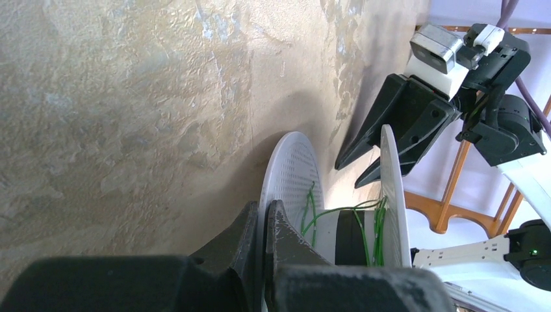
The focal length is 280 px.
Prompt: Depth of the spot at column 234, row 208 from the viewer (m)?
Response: about 0.176 m

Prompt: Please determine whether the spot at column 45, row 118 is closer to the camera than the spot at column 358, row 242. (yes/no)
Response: yes

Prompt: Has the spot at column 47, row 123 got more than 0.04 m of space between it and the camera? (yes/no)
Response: yes

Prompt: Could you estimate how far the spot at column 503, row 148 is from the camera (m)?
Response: about 0.327 m

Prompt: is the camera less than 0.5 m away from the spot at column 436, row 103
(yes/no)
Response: yes

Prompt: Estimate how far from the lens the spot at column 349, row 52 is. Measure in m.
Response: about 0.279 m

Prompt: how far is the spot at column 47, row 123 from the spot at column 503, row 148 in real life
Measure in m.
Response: about 0.415 m

